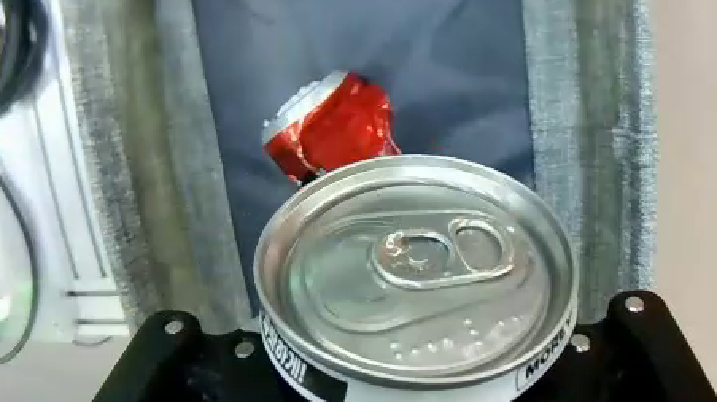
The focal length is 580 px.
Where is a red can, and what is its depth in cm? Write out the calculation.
Location: (333, 126)
Opposite edges: (265, 143), (389, 105)
Span in the image = sqrt((389 - 265)^2 + (143 - 105)^2) = 130 px
Actual span: about 5.8 cm
Depth = focal length * actual span / span in the image = 580 * 5.8 / 130 = 25.9 cm
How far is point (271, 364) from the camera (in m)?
0.099
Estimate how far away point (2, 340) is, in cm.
45.6
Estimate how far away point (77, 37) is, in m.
0.199
